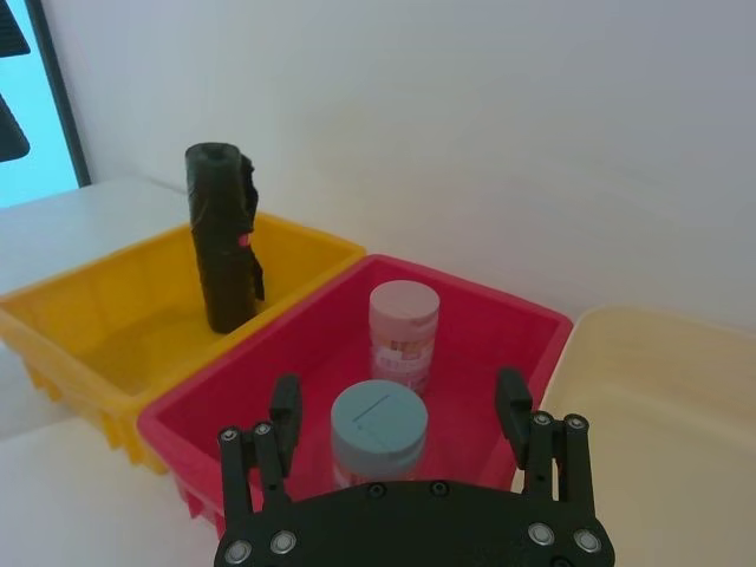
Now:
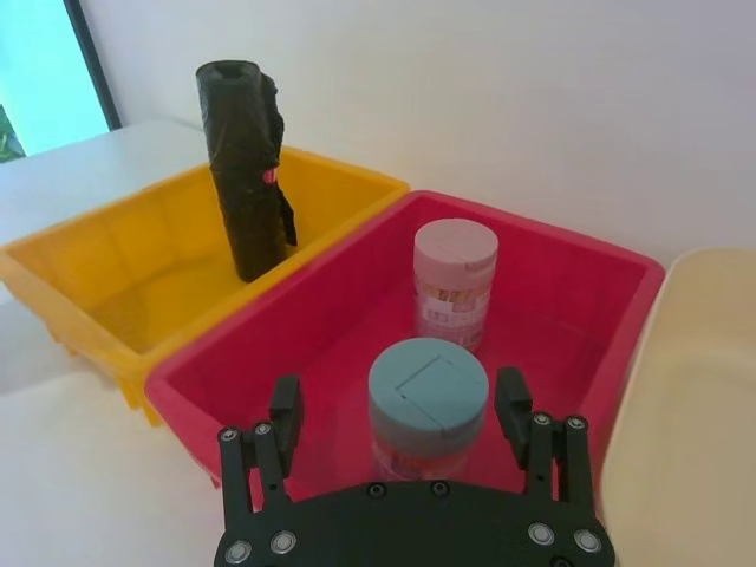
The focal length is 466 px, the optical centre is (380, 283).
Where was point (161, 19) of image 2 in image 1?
[141, 90]
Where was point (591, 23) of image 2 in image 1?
[512, 125]
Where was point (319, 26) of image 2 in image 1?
[289, 109]
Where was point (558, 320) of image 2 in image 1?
[492, 367]
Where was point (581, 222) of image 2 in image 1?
[513, 283]
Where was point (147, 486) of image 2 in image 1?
[127, 518]
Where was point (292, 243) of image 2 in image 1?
[260, 299]
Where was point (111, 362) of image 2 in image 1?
[105, 403]
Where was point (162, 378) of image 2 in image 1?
[152, 415]
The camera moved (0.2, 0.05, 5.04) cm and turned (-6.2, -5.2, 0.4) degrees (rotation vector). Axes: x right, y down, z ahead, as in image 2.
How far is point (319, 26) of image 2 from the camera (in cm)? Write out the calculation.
Match in image 1: (289, 109)
Lens distortion: small
Corrected for the turn = (289, 109) rotated by (6.2, 5.2, -0.4) degrees = (328, 52)
Disparity in y = 52 − 26 = 26 px
Pixels from centre = 52 − 283 = -231 px
Depth = (focal length × move down − pixels from centre × move ahead) / disparity = (466 × 0.05 − (-231) × 5.04) / 26 = (23.3 − (-1164.24)) / 26 = 1187.54 / 26 = 45.7 cm
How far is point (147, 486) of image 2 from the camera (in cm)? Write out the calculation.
Match in image 1: (127, 518)
Lens distortion: small
Corrected for the turn = (127, 518) rotated by (6.2, 5.2, -0.4) degrees = (191, 451)
Disparity in x = 191 − 147 = 44 px
Pixels from centre = 191 − 380 = -189 px
Depth = (focal length × move right − pixels from centre × move ahead) / disparity = (466 × 0.2 − (-189) × 5.04) / 44 = (93.2 − (-952.56)) / 44 = 1045.76 / 44 = 23.8 cm
